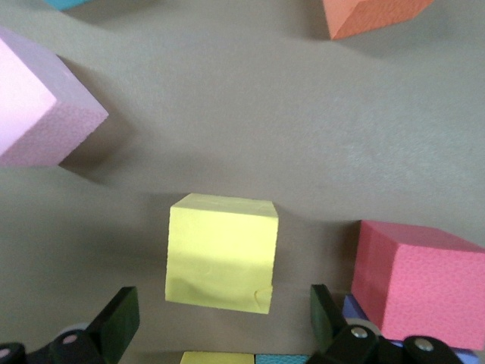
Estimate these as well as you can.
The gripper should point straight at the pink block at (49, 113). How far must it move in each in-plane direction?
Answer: Shift 102 mm left and 99 mm up.
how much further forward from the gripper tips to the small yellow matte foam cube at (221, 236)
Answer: I'd say 12 mm.
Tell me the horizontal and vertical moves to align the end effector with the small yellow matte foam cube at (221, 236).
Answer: Go 2 mm left and 27 mm up.
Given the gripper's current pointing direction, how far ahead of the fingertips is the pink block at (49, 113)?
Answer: It's 18 mm.
